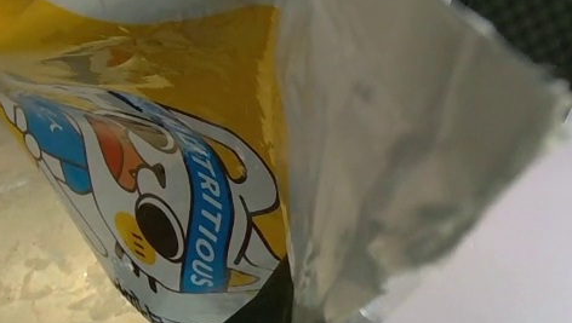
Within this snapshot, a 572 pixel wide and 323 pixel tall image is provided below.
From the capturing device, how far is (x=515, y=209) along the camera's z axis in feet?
2.600

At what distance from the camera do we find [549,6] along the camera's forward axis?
0.723 m

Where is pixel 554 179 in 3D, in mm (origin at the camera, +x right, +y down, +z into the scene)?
(419, 28, 774)

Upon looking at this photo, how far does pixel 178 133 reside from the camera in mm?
143

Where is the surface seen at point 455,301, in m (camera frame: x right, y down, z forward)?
(0.274, 0.228, 0.815)

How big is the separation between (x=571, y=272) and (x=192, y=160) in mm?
778

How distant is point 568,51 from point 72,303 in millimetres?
711

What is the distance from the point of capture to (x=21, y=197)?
0.330 m

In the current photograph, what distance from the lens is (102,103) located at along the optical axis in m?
0.154

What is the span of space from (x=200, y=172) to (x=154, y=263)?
0.055 m

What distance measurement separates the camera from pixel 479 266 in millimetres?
805

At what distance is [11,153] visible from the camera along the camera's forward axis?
0.313m

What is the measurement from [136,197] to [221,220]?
0.123ft

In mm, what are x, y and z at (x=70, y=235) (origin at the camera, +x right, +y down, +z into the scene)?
(-148, 51, 373)

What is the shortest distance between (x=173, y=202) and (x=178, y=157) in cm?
1.8

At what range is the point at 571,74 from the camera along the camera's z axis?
0.732 metres

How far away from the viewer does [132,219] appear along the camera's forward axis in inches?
7.12
